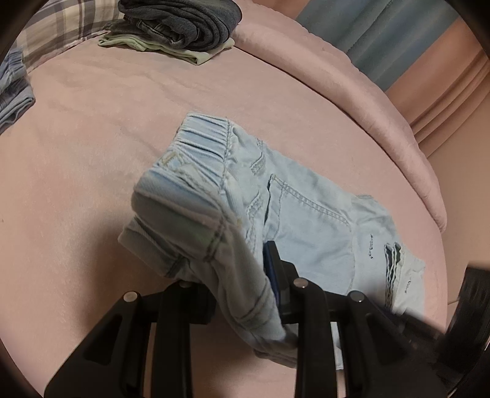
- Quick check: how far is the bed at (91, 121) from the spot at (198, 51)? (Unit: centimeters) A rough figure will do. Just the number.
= 21
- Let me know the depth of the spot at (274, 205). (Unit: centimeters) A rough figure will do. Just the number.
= 15
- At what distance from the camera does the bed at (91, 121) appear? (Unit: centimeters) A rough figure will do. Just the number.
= 12
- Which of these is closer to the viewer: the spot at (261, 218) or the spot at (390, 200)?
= spot at (261, 218)
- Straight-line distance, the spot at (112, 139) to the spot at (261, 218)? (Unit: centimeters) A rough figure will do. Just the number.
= 14
